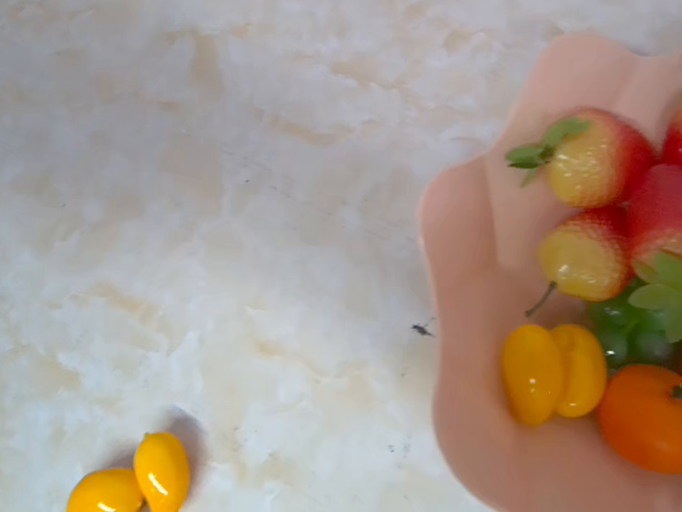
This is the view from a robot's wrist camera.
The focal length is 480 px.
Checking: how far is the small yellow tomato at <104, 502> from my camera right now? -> I'd estimate 239mm.
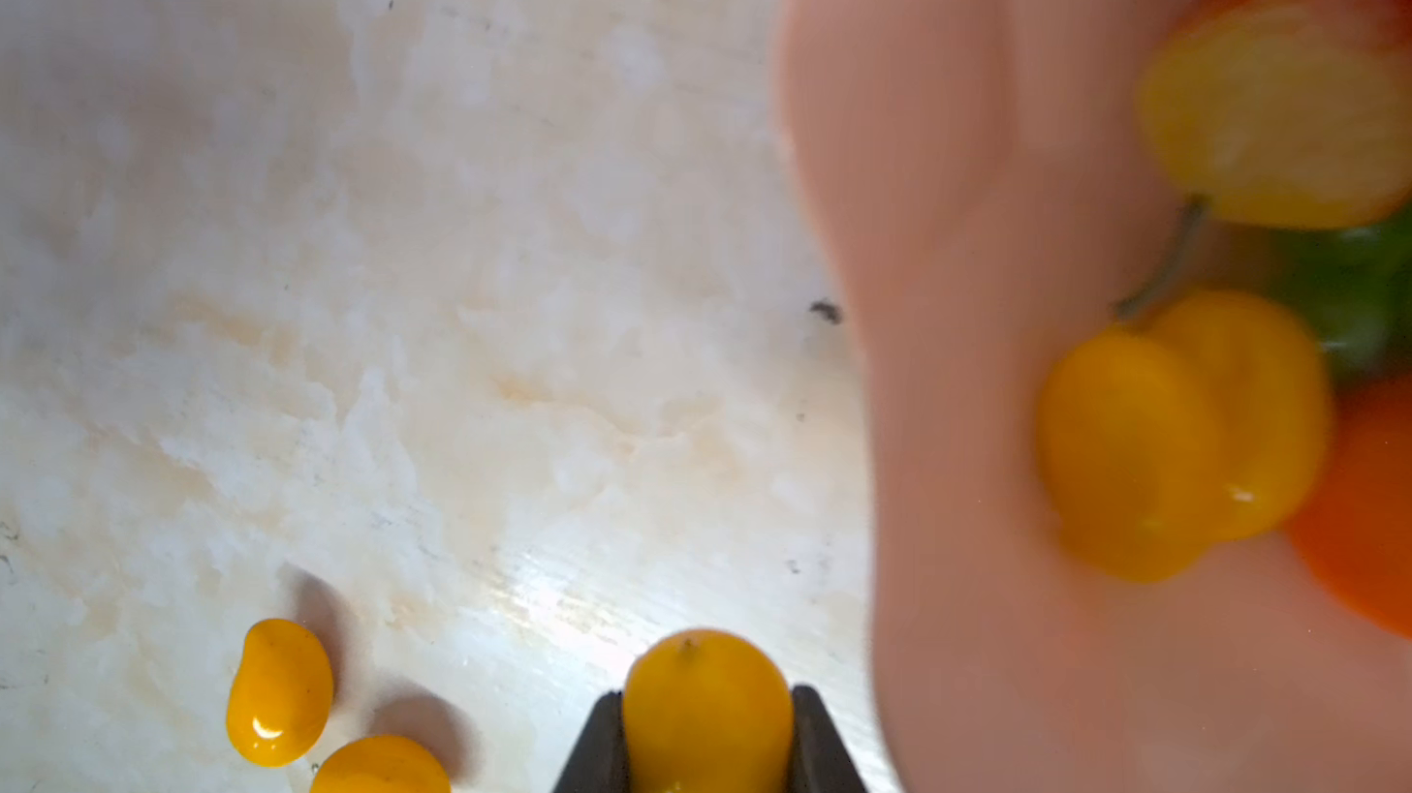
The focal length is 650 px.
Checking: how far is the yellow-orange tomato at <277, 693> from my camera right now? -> I'd estimate 181mm.
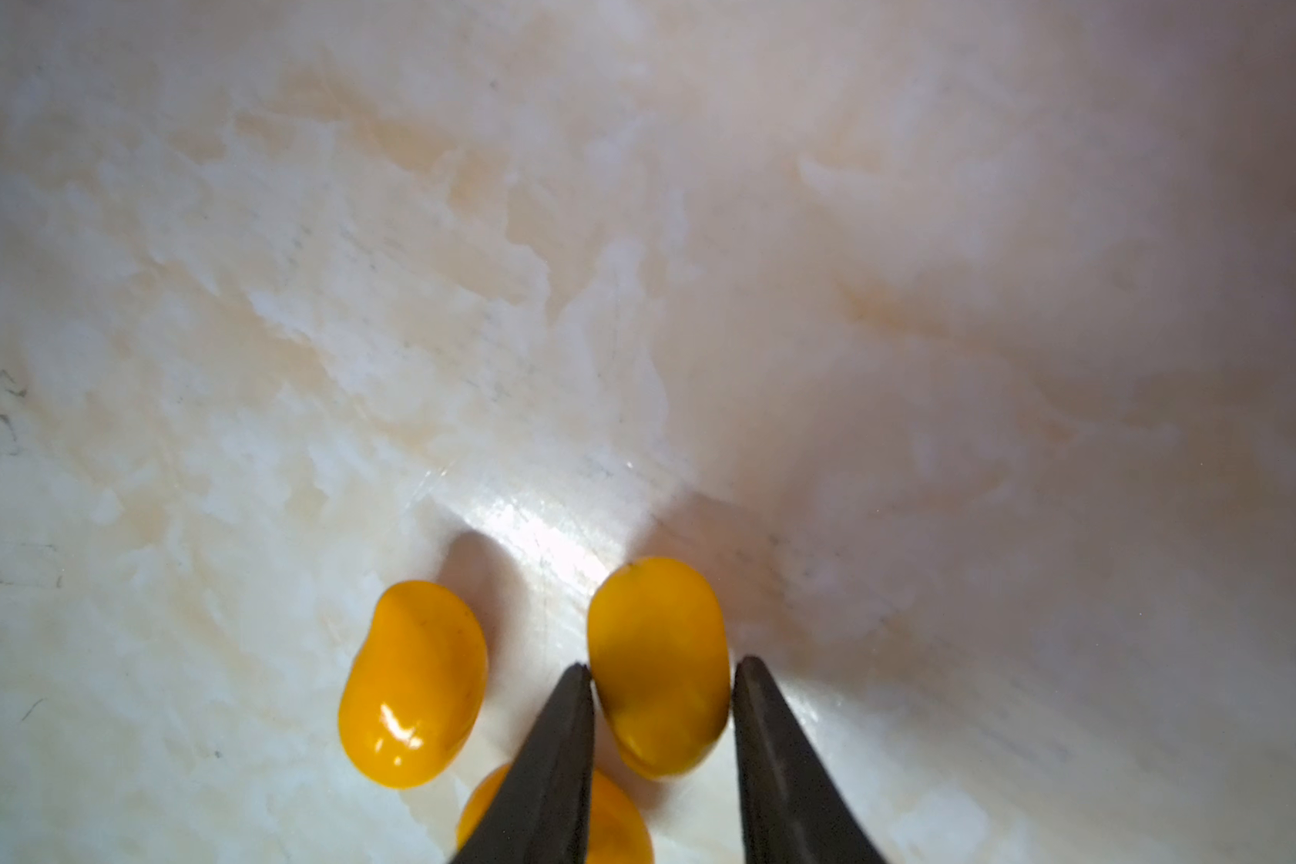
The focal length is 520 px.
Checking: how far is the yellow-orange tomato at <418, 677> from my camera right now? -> I'd estimate 99mm.
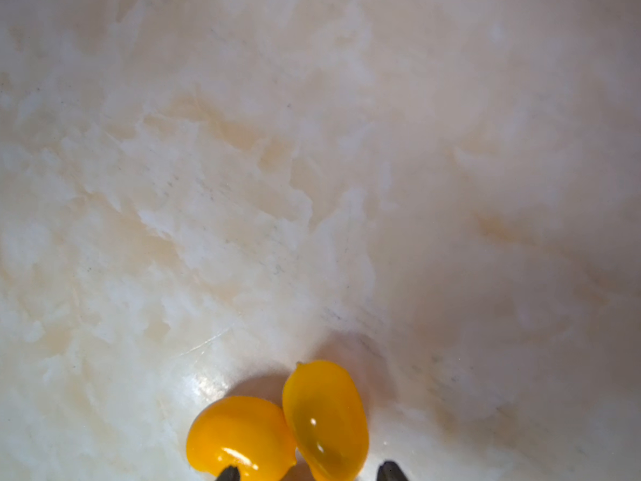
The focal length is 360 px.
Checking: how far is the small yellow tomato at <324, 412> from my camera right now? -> I'd estimate 110mm.
